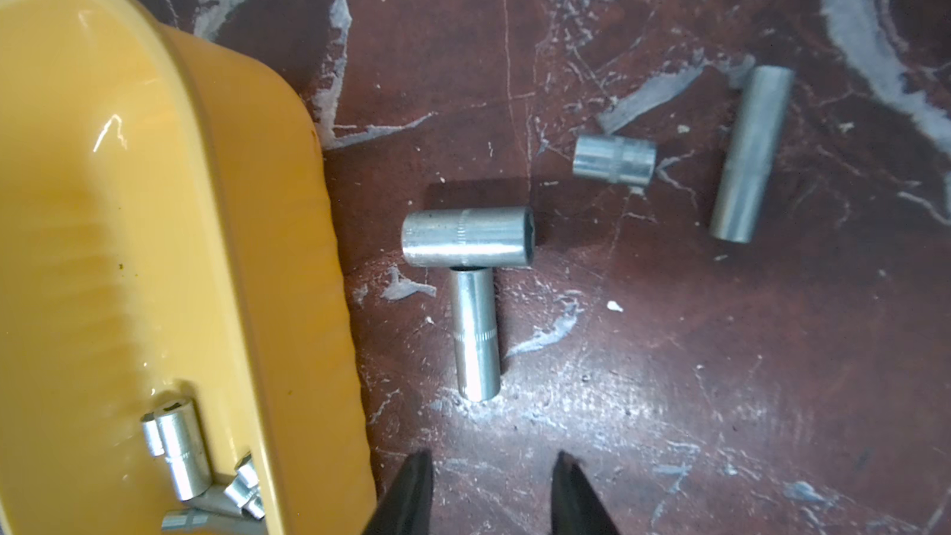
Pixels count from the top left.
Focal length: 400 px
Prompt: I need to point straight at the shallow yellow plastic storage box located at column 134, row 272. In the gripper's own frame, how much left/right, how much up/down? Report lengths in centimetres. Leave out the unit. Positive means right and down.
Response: (-19.2, 2.1)

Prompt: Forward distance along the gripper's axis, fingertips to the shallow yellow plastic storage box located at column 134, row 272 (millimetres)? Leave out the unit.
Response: 123

